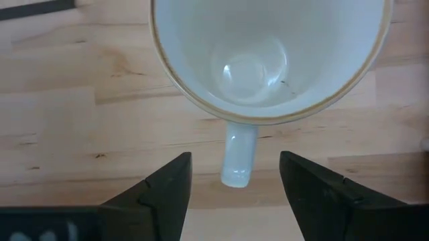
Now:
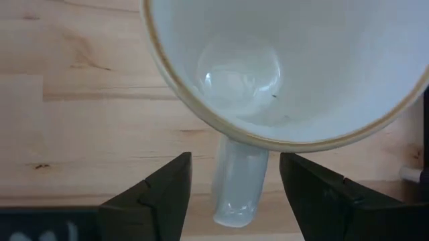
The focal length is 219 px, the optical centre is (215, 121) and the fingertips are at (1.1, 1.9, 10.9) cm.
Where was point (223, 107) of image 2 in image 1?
[241, 95]
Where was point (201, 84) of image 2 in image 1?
[216, 78]
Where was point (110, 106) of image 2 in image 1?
[146, 104]
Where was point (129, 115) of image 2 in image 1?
[160, 110]
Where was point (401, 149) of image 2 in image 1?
[420, 121]
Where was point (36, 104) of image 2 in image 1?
[89, 108]
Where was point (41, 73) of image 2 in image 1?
[90, 84]
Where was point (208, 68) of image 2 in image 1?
[225, 62]
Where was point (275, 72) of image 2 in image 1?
[282, 58]
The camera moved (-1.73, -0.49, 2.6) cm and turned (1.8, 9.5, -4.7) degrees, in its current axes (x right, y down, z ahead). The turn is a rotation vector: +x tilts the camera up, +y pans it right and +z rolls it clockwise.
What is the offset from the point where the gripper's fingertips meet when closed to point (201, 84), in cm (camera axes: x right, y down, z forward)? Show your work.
Same point in image 1: (216, 78)
Lens distortion: small
Corrected for the turn = (216, 78) rotated by (-1.8, -9.5, 4.7) degrees = (183, 83)
Parallax in x = 183 - 201 = -18 px
Pixels from centre = 183 - 215 = -32 px
Depth = (focal length * move right - pixels from centre * move ahead) / parallax = (219 * (-1.73) - (-32) * 2.6) / (-18) = (-378.87 - (-83.2)) / (-18) = -295.67 / (-18) = 16.4 cm
Right of the camera = (x - centre x) * depth / focal length = (201 - 215) * 16.4 / 219 = -1.0 cm
Down from the camera = (y - centre y) * depth / focal length = (84 - 121) * 16.4 / 219 = -2.8 cm
Offset = (right, down, depth) - fingertips = (-1.0, -2.8, 16.4) - (1.1, 1.9, 10.9) = (-2.1, -4.7, 5.5) cm
Would the fingertips close on that exact spot? no
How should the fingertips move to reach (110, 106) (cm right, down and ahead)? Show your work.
Same point in image 1: (146, 104)
Lens distortion: small
Corrected for the turn = (146, 104) rotated by (-1.8, -9.5, 4.7) degrees = (105, 102)
Parallax in x = 105 - 110 = -5 px, too small to triangulate
Estimated depth ~ 17.4 cm
Right of the camera = (x - centre x) * depth / focal length = (110 - 215) * 17.4 / 219 = -8.3 cm
Down from the camera = (y - centre y) * depth / focal length = (106 - 121) * 17.4 / 219 = -1.2 cm
Offset = (right, down, depth) - fingertips = (-8.3, -1.2, 17.4) - (1.1, 1.9, 10.9) = (-9.4, -3.1, 6.5) cm
Would the fingertips close on that exact spot? no
